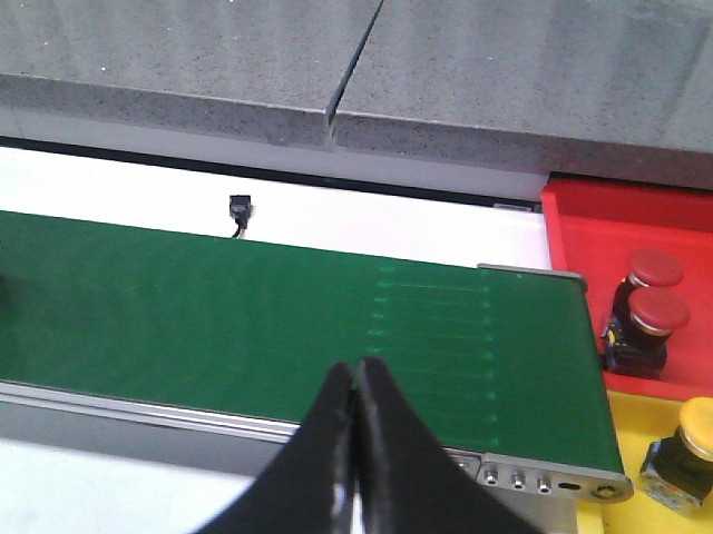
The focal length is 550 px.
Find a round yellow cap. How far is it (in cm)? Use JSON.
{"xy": [696, 412], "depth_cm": 31.2}
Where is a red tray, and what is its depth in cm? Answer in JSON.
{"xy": [599, 221], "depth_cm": 55.6}
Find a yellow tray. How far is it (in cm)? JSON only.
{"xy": [644, 419], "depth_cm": 38.0}
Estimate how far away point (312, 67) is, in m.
0.59
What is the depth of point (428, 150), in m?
0.54
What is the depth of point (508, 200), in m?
0.58
